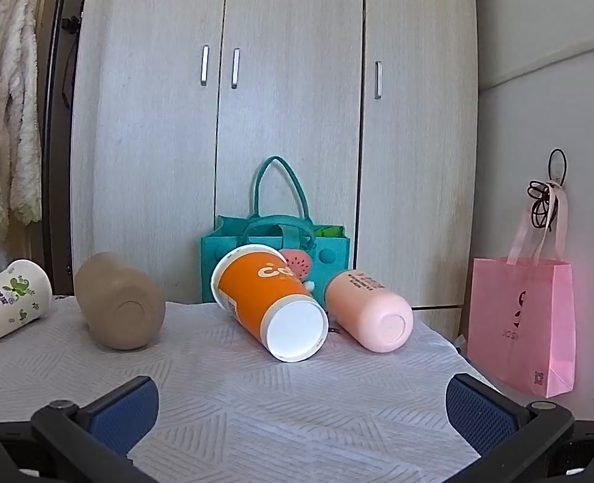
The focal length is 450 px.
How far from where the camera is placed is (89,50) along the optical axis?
3.014ft

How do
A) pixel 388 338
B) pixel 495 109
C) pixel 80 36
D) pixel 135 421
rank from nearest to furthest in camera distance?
pixel 135 421
pixel 388 338
pixel 80 36
pixel 495 109

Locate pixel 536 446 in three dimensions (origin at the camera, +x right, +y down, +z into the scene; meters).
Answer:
(0.044, 0.037, 0.068)

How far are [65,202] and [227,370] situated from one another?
1.013 meters

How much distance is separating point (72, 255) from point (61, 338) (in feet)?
2.222

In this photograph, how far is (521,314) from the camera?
2.783 ft

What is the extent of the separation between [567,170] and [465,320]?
21.42 inches

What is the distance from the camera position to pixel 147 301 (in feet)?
1.232

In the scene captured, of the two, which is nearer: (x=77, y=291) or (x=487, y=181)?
(x=77, y=291)

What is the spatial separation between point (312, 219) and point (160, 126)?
43.0 cm

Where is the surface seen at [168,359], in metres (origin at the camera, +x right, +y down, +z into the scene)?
(-0.111, 0.101, 0.366)

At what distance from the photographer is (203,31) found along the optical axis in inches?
38.31

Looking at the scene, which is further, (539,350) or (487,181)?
(487,181)

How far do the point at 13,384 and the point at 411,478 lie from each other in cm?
29.4

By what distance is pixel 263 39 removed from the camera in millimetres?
1006

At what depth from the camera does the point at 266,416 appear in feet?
0.926

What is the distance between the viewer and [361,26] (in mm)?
1048

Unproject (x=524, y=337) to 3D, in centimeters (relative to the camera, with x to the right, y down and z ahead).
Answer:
(46.9, 19.1, 82.3)

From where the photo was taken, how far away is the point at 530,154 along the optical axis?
958mm

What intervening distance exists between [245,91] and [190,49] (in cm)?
17.1

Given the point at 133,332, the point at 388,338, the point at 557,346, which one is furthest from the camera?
the point at 557,346

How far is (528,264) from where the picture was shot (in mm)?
840

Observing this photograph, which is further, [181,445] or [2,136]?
[2,136]
